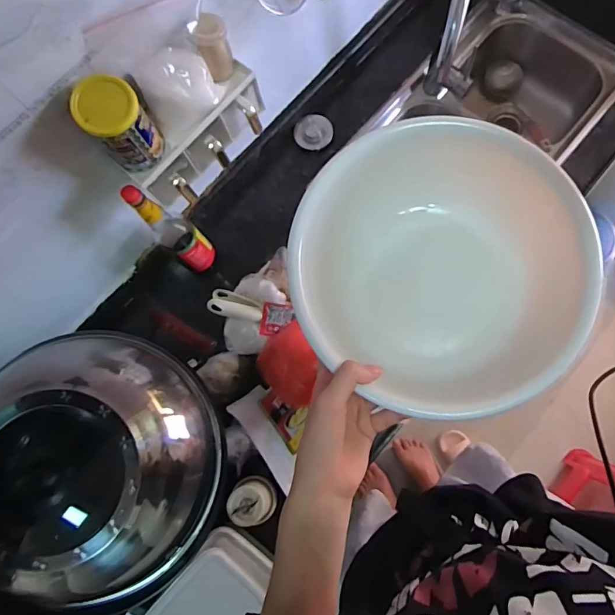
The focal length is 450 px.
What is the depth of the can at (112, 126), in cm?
58.6
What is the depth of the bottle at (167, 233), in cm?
76.0
